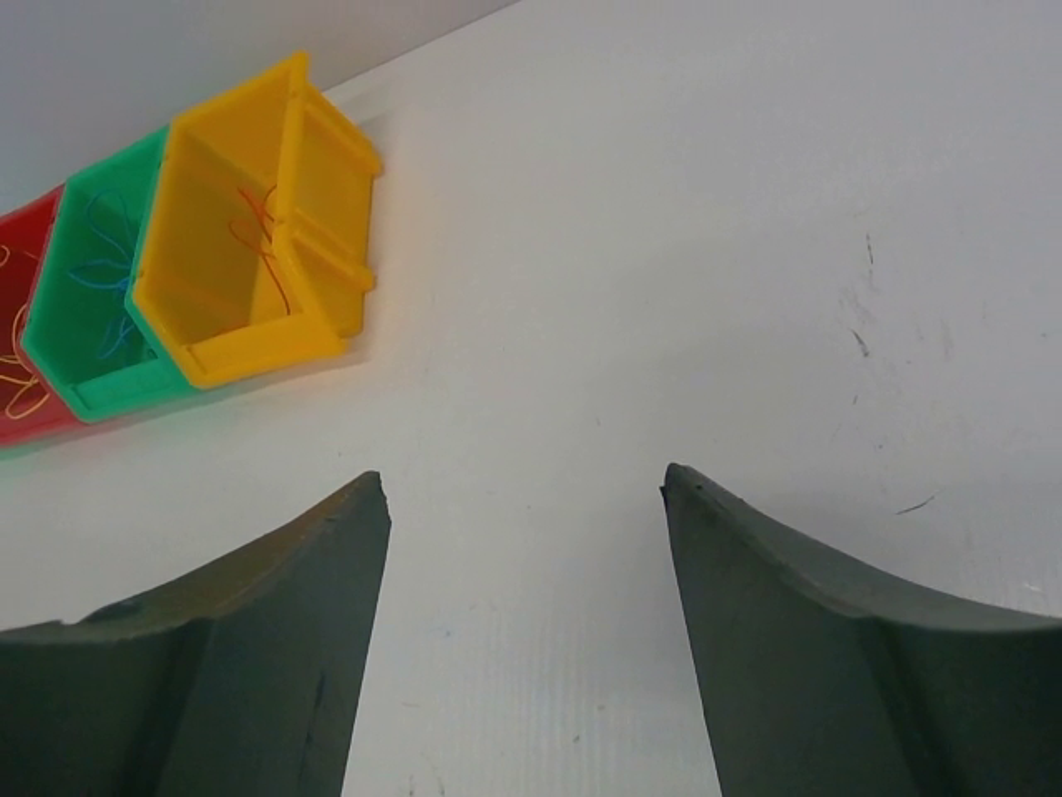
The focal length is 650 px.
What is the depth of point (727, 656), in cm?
10.6
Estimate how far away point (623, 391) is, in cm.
30.5
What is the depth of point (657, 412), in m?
0.294
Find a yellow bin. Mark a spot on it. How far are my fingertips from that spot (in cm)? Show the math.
Where the fingertips would meet: pixel (526, 483), depth: about 14.9 cm
Yellow bin: pixel (253, 283), depth: about 45.1 cm
Forward = object depth - fingertip depth = 45.1 - 14.9 = 30.2 cm
Right of the fingertips: about -19.4 cm
Down from the fingertips: about -10.4 cm
Total distance = sqrt(forward^2 + right^2 + down^2) = sqrt(30.2^2 + (-19.4)^2 + (-10.4)^2) = 37.4 cm
